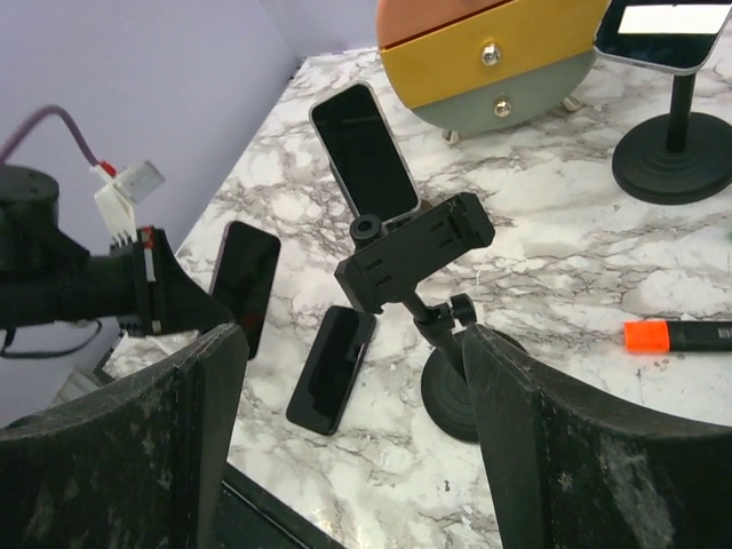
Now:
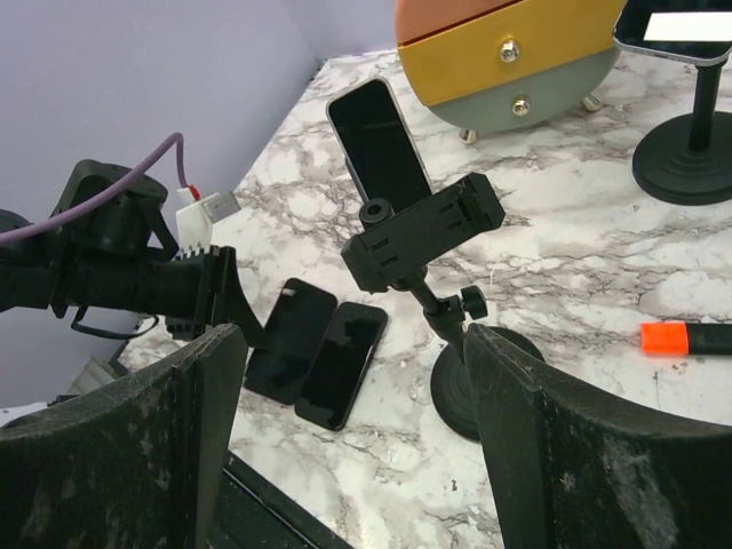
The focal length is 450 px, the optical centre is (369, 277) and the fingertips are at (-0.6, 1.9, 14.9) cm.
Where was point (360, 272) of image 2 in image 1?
[355, 294]
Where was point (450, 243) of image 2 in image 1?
[441, 260]
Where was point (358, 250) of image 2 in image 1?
[353, 273]
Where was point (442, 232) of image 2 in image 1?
[433, 250]
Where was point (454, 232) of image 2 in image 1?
[445, 250]
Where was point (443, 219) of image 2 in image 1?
[434, 237]
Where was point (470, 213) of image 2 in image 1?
[461, 230]
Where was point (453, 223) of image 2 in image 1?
[444, 241]
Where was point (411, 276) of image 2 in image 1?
[403, 292]
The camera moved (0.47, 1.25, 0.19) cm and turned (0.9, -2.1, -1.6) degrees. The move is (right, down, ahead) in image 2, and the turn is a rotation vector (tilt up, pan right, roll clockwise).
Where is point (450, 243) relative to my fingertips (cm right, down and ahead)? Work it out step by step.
In image 1: (441, 260)
Lens distortion: small
Without the rotation = (441, 260) rotated by (-0.9, 2.1, 1.6) degrees = (458, 269)
Shift in y = 269 - 243 = 26 px
Pixels from centre = 269 - 277 = -8 px
Depth = (focal length × move down - pixels from centre × move ahead) / shift = (450 × 1.25 - (-8) × 0.19) / 26 = (562.5 - (-1.52)) / 26 = 564.02 / 26 = 21.7 cm
Right of the camera = (x - centre x) × depth / focal length = (450 - 369) × 21.7 / 450 = 3.9 cm
Down from the camera = (y - centre y) × depth / focal length = (243 - 277) × 21.7 / 450 = -1.6 cm
From the fingertips = (right, down, depth) - fingertips = (3.9, -1.6, 21.7) - (-0.6, 1.9, 14.9) = (4.5, -3.5, 6.8) cm
If I closed now, would that point be between the fingertips? no
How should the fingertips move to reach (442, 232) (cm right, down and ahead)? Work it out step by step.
In image 1: (433, 250)
Lens distortion: small
Without the rotation = (433, 250) rotated by (-0.9, 2.1, 1.6) degrees = (450, 259)
Shift in y = 259 - 232 = 27 px
Pixels from centre = 259 - 277 = -18 px
Depth = (focal length × move down - pixels from centre × move ahead) / shift = (450 × 1.25 - (-18) × 0.19) / 27 = (562.5 - (-3.42)) / 27 = 565.92 / 27 = 21.0 cm
Right of the camera = (x - centre x) × depth / focal length = (442 - 369) × 21.0 / 450 = 3.4 cm
Down from the camera = (y - centre y) × depth / focal length = (232 - 277) × 21.0 / 450 = -2.1 cm
From the fingertips = (right, down, depth) - fingertips = (3.4, -2.1, 21.0) - (-0.6, 1.9, 14.9) = (4.0, -4.0, 6.1) cm
If I closed now, would that point be between the fingertips? no
